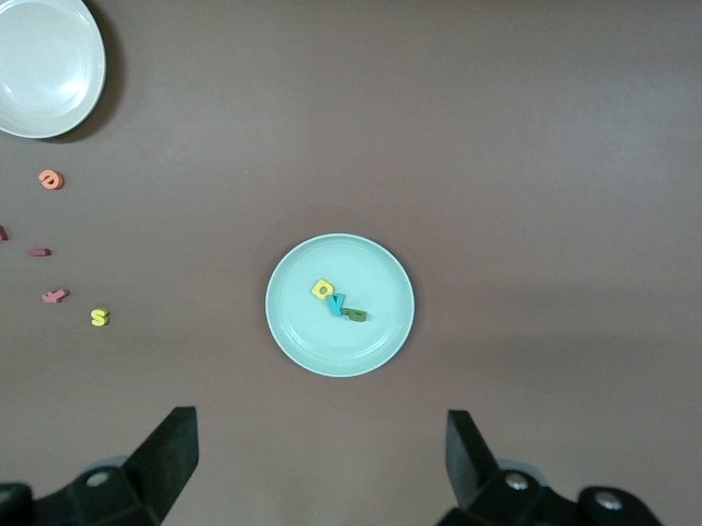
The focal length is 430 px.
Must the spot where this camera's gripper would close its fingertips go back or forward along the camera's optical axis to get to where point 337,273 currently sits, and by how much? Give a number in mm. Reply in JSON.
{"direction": "forward", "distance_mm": 416}

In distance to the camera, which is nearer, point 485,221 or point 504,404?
point 485,221

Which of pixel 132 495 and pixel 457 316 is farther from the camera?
pixel 457 316

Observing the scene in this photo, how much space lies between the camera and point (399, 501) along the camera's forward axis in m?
0.646

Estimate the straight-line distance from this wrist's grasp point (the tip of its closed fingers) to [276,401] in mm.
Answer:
494

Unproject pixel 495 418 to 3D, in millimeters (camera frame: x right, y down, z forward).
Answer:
(206, 224, 615)

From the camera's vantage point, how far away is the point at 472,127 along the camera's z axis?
1.790ft

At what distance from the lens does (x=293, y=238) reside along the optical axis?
581mm

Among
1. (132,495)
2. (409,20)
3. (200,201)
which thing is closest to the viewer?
(132,495)

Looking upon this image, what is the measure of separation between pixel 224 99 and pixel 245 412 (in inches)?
17.49

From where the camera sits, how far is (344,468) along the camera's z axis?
0.640 meters

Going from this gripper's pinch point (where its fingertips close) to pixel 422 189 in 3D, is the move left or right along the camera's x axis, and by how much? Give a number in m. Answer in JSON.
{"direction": "right", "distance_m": 0.102}

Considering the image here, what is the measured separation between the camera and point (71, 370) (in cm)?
63.0

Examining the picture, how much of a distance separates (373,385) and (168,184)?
1.314ft

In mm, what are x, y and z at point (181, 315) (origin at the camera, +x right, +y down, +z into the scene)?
(-247, 72, 607)

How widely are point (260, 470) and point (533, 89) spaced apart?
66.4cm

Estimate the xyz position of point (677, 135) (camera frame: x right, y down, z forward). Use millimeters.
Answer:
(414, -166, 538)

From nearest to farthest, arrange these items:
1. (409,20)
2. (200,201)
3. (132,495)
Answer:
(132,495), (409,20), (200,201)

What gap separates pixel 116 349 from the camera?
0.621 meters

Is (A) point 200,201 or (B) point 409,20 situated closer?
(B) point 409,20

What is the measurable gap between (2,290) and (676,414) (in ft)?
3.247

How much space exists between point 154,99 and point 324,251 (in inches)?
11.83

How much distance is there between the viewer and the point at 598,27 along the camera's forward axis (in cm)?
51.9

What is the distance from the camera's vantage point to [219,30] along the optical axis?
53.6 centimetres

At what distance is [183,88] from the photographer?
55.1cm

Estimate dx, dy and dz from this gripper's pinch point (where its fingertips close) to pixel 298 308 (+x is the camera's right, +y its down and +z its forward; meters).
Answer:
(-0.065, 0.001, 0.428)

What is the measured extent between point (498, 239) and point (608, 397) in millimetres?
283
